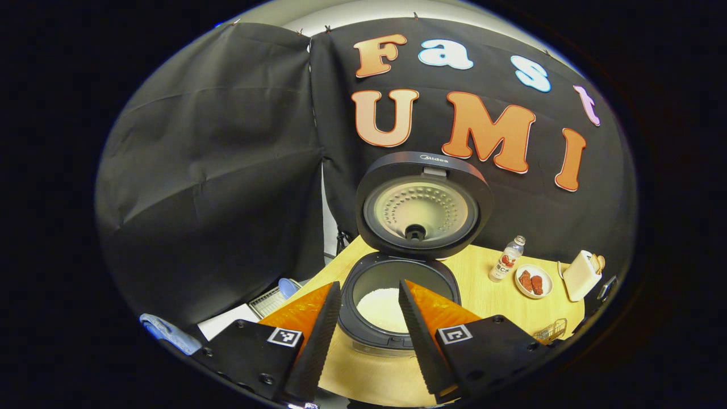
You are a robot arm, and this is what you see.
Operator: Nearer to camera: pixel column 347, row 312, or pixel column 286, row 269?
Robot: pixel column 347, row 312
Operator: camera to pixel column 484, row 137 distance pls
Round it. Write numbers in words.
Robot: fifty-three centimetres
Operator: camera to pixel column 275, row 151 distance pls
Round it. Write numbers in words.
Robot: seventy-two centimetres
